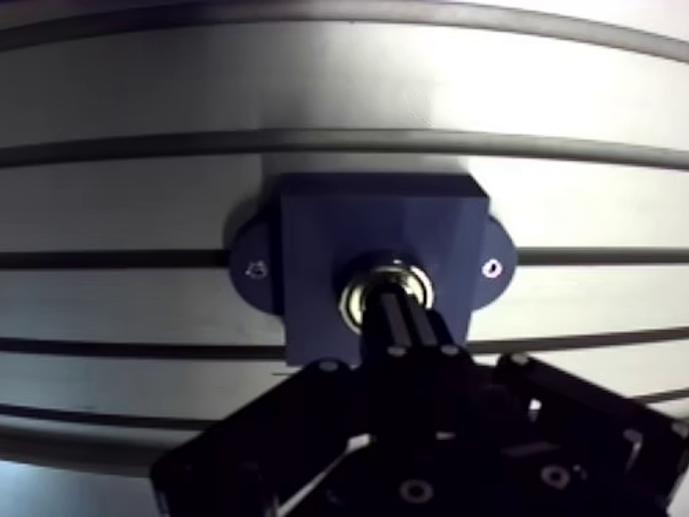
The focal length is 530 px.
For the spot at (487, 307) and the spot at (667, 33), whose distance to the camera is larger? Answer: spot at (487, 307)
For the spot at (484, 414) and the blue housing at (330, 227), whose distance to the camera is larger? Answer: blue housing at (330, 227)
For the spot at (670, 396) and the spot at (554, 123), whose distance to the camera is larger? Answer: spot at (670, 396)
